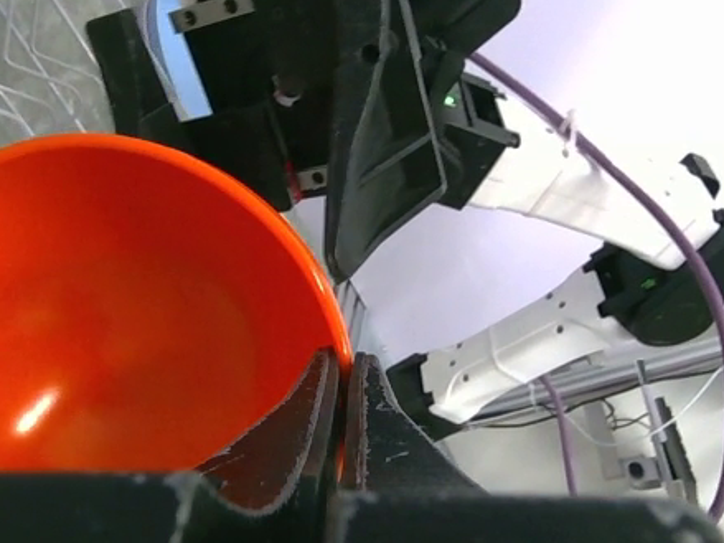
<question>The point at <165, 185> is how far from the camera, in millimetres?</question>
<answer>Roughly 155 millimetres</answer>
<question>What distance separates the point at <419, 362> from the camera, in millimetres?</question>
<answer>Roughly 642 millimetres</answer>
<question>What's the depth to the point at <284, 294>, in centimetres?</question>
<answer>Roughly 16.6 centimetres</answer>
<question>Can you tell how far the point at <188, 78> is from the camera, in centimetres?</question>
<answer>Roughly 64.3 centimetres</answer>
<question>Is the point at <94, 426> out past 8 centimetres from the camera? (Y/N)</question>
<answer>Y</answer>
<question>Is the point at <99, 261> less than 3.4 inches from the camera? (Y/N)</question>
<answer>N</answer>
